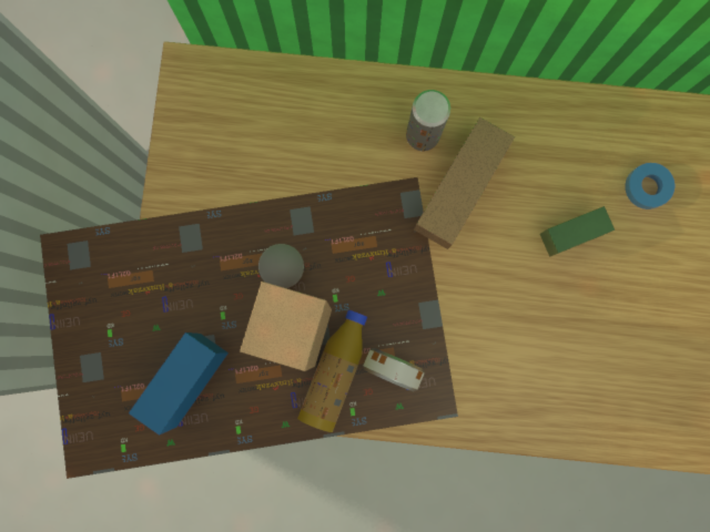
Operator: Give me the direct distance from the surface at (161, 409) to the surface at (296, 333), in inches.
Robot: 10 in
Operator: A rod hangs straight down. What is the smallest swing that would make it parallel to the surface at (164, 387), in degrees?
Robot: 90°
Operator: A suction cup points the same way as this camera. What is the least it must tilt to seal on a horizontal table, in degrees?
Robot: 6°
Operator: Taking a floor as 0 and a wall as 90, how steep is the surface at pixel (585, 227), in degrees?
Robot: 0°
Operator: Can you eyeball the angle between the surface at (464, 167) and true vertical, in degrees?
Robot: 90°
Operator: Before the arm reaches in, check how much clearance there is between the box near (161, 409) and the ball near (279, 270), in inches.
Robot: 5 in
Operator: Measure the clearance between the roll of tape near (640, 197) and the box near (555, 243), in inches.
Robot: 2 in
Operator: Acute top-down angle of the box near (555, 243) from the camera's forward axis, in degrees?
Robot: 67°
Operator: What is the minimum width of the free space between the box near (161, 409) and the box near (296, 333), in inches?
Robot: 2 in
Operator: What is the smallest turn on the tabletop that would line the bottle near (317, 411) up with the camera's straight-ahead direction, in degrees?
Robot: 20°
